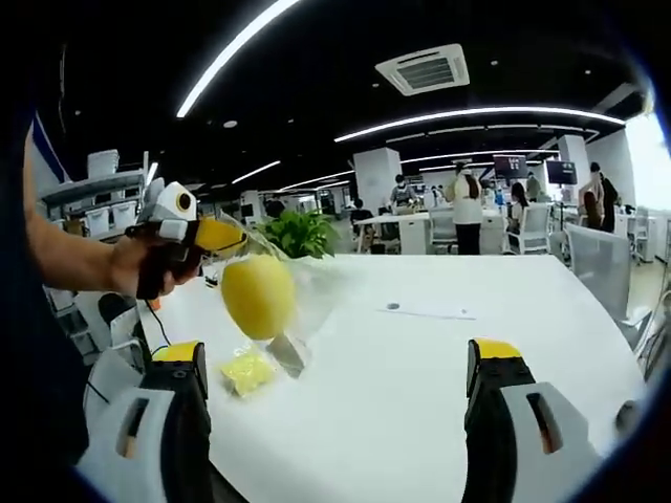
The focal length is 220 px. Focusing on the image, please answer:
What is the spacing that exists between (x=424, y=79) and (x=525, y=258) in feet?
7.13

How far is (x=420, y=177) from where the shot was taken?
5.76m

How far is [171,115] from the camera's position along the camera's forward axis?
204.8 cm

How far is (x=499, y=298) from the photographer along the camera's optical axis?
1.701 ft

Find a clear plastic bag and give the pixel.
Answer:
(283,289)

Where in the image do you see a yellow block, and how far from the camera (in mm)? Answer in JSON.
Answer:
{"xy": [258, 296], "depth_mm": 164}

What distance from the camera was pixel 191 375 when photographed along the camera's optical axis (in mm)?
67

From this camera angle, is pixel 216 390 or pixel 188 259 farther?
pixel 216 390

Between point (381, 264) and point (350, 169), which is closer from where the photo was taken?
point (381, 264)

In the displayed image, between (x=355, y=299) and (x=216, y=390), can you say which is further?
(x=355, y=299)

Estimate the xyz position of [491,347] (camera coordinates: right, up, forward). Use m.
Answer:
(0.075, -0.049, 0.080)

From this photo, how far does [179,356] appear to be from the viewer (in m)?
0.08

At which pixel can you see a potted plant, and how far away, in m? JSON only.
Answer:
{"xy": [296, 233], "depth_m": 0.850}

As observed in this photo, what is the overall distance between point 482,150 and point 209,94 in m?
6.33

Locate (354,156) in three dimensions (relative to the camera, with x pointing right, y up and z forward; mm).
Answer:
(471, 2397, 5476)

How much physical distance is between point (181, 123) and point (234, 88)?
3.676ft

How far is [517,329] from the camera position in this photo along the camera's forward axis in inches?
14.11

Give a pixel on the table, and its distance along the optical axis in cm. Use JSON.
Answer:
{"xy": [419, 377], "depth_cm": 32.9}

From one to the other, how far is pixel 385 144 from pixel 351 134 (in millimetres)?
1524

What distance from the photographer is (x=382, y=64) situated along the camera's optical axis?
5.213 feet

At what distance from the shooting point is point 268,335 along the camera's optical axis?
0.17 meters
